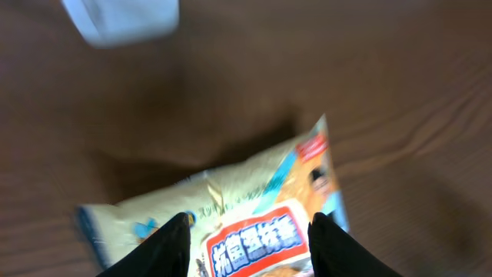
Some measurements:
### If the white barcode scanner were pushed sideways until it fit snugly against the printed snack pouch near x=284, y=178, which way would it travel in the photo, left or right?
right

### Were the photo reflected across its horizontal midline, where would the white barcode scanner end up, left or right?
left

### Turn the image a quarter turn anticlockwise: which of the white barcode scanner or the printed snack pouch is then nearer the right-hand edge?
the printed snack pouch

